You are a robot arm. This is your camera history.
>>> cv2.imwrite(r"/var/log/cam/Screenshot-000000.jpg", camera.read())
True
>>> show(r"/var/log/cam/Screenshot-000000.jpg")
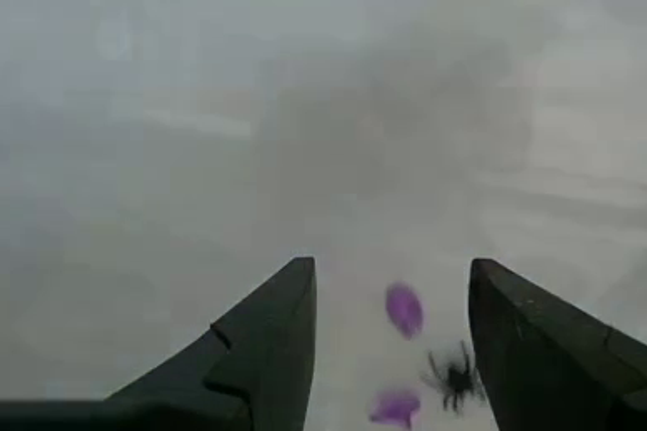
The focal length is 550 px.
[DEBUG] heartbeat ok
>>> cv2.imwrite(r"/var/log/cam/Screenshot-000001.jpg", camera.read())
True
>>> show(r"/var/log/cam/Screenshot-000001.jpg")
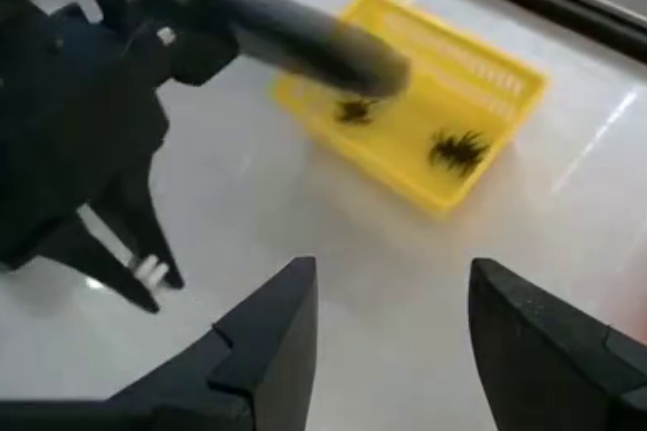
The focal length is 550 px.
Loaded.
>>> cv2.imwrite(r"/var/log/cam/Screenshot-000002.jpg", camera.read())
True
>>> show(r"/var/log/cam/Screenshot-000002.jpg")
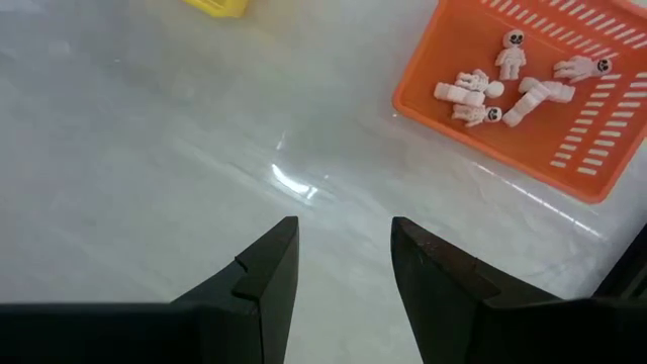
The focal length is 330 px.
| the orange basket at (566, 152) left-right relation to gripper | right |
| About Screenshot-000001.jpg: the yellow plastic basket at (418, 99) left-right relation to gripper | right |
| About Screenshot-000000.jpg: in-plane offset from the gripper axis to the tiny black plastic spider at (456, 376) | right 0.036 m, then down 0.112 m |
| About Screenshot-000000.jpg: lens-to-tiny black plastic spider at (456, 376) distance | 0.254 m |
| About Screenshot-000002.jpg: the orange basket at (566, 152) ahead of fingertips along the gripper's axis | 0.142 m |
